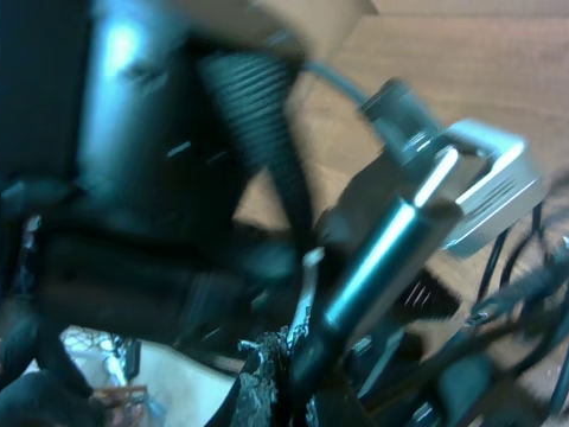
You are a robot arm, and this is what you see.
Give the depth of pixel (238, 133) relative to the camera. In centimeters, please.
It's about 9.5 centimeters away.

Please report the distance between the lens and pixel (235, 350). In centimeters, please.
About 14.4 centimeters.

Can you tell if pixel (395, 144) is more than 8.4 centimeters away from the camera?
yes

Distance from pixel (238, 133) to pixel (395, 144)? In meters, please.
Best guess: 0.089 meters.

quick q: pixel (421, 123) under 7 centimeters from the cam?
no

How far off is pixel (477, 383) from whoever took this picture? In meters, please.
Estimated at 0.123 meters.

